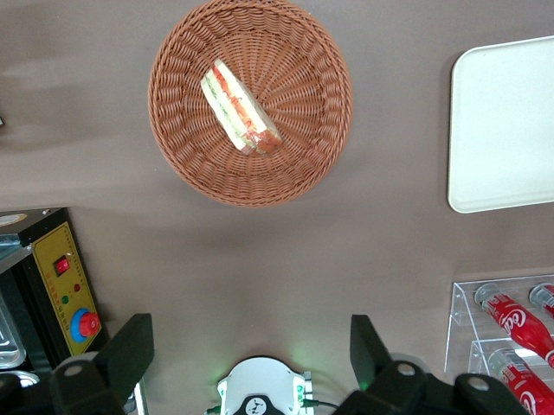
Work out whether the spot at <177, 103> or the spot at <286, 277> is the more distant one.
The spot at <286, 277> lies farther out.
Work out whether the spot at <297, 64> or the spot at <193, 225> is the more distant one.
The spot at <193, 225> lies farther out.
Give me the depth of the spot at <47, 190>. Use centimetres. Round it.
Maybe 58 cm.
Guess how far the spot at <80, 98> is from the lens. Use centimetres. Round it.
The depth is 53 cm.
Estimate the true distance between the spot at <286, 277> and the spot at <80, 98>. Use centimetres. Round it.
Close to 46 cm.
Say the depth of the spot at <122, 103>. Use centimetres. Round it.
53 cm or so.
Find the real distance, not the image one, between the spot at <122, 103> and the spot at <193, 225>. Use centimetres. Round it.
About 23 cm apart.
